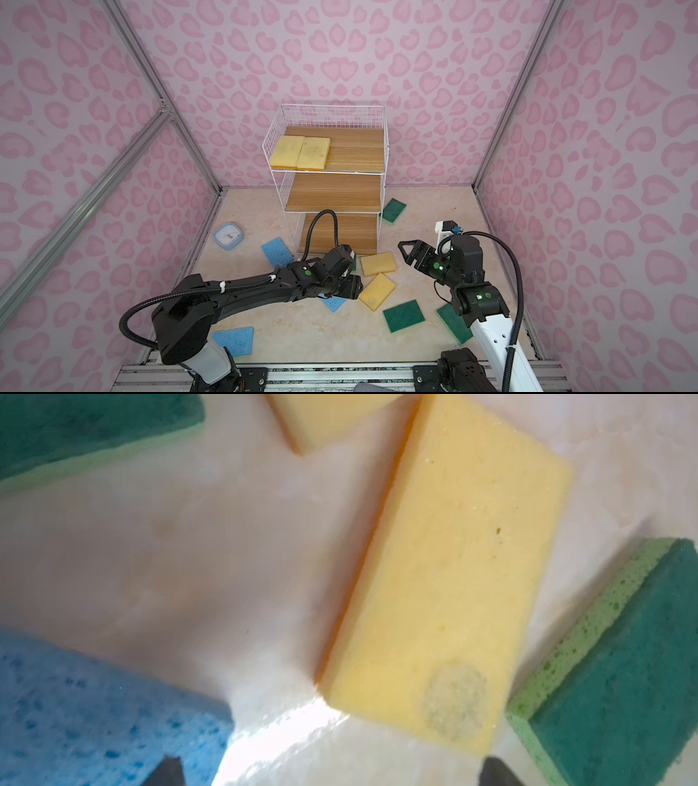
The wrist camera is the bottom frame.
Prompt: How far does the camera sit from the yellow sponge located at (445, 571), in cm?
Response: 16 centimetres

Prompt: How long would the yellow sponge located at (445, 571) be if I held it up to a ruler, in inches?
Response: 4 inches

